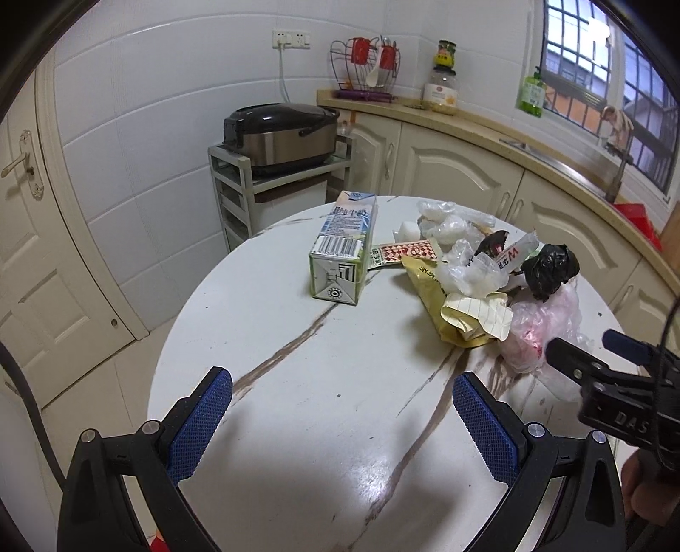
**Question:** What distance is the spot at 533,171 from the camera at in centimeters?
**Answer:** 52.2cm

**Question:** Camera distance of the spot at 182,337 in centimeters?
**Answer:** 20.1cm

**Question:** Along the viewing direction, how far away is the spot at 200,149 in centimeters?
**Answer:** 72.3cm

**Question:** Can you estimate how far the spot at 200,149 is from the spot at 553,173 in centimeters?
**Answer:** 105.9cm

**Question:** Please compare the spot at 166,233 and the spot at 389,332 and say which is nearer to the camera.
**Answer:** the spot at 389,332

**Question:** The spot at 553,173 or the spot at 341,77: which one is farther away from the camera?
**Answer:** the spot at 341,77

